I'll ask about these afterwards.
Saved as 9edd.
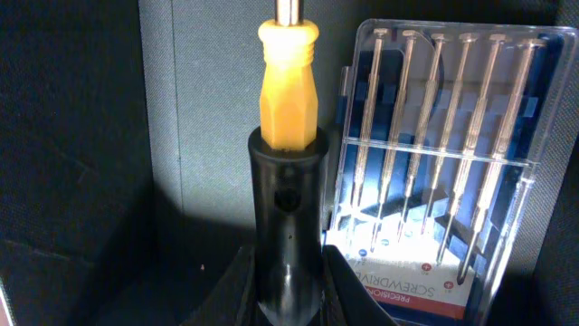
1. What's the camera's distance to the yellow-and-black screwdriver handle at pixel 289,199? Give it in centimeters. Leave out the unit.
7.0
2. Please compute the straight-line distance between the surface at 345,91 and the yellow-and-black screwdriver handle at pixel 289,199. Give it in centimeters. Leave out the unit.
7.2
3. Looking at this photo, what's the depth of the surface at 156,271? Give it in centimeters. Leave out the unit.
17.2
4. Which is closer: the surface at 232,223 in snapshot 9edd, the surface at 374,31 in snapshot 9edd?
surface at 374,31 in snapshot 9edd
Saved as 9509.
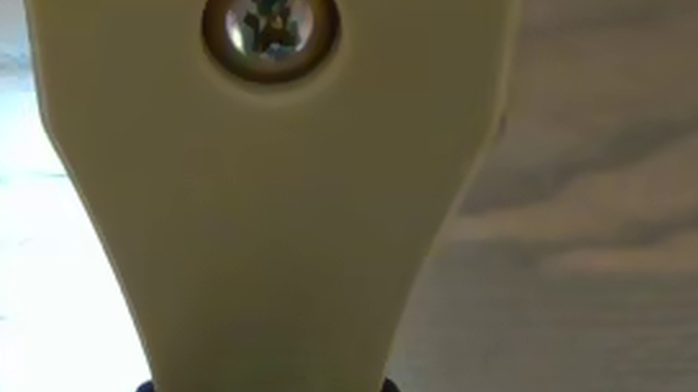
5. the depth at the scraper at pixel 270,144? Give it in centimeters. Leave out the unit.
5.9
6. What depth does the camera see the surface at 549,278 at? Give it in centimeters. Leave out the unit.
19.4
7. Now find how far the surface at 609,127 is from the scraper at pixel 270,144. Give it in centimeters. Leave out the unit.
13.4
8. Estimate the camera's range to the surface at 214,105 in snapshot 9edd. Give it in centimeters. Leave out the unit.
14.6
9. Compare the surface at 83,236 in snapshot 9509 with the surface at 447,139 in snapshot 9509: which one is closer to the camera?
surface at 447,139 in snapshot 9509
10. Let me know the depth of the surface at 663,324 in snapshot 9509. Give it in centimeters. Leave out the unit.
20.3
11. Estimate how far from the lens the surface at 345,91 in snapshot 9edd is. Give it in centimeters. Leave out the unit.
12.5
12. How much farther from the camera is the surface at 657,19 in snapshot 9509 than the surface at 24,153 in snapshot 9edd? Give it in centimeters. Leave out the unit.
6.8
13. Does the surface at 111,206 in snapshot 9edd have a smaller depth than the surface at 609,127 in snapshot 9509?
yes
